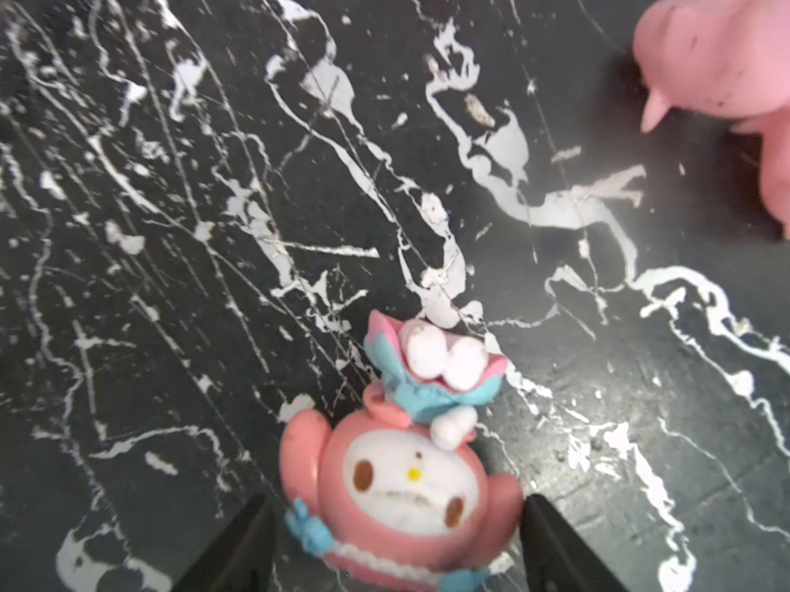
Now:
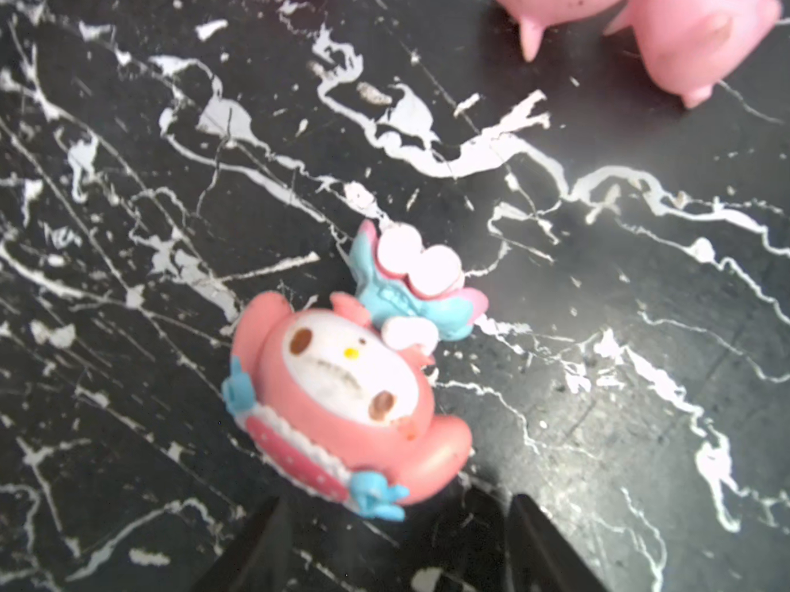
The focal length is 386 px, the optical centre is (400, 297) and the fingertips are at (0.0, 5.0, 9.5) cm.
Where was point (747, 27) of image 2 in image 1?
out of view
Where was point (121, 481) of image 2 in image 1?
[153, 391]
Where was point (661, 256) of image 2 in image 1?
[700, 374]
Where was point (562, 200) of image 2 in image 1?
[625, 284]
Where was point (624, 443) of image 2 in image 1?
[600, 528]
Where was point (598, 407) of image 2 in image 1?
[589, 488]
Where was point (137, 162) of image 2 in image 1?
[236, 100]
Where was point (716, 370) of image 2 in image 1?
[710, 497]
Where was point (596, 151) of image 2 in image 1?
[676, 248]
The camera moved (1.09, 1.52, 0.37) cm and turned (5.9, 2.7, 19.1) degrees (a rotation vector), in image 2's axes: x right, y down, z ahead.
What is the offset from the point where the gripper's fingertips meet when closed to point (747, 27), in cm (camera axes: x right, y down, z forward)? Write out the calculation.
In image 1: out of view, so can't triangulate
Depth ~ 10.7 cm
Right of the camera ~ 9.7 cm
Down from the camera ~ -7.0 cm
Offset = (right, down, depth) - fingertips = (9.7, -7.0, 10.7) - (0.0, 5.0, 9.5) = (9.7, -12.0, 1.2) cm
Would closing now pinch that exact spot? no
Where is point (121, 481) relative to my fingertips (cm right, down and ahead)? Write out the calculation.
In image 1: (153, 391)
Lens distortion: small
Without the rotation = (153, 391) rotated by (-5.9, -2.7, -19.1) degrees = (171, 523)
Disparity in x = 171 - 121 = 50 px
Pixels from centre = 171 - 400 = -229 px
Depth = (focal length * move right - pixels from centre * move ahead) / disparity = (386 * 1.09 - (-229) * 0.37) / 50 = (420.74 - (-84.73)) / 50 = 505.47 / 50 = 10.1 cm
Right of the camera ~ -7.3 cm
Down from the camera ~ 4.5 cm
Offset = (right, down, depth) - fingertips = (-7.3, 4.5, 10.1) - (0.0, 5.0, 9.5) = (-7.3, -0.5, 0.6) cm
Would closing now pinch that exact spot? no
